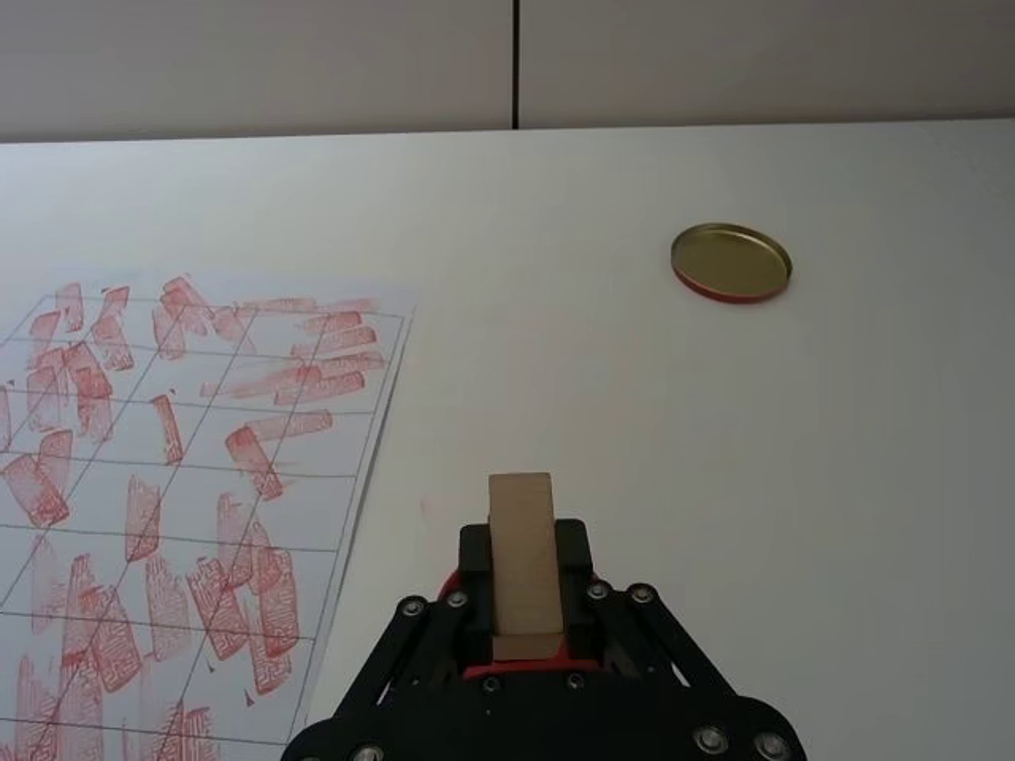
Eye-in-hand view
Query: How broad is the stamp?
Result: 1.7 cm
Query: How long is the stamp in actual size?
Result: 4.7 cm
